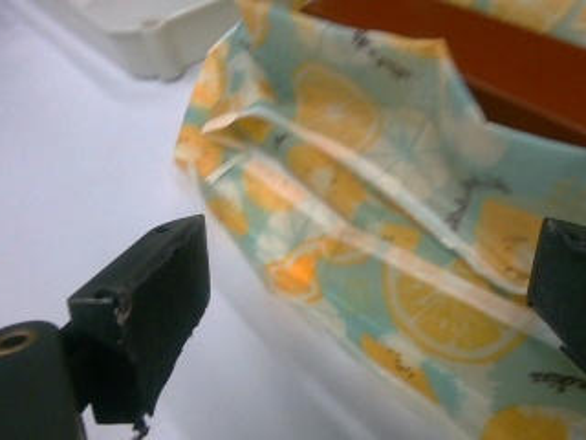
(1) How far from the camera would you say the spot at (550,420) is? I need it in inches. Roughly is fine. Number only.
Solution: 4
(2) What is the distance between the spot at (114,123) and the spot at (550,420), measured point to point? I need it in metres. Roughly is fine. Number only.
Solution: 0.27
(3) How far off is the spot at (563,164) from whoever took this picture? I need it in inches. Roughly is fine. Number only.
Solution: 4
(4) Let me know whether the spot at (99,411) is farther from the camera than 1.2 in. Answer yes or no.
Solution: Yes
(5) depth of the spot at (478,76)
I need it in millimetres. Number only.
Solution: 153
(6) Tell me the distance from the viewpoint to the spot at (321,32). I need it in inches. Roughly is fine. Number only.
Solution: 6
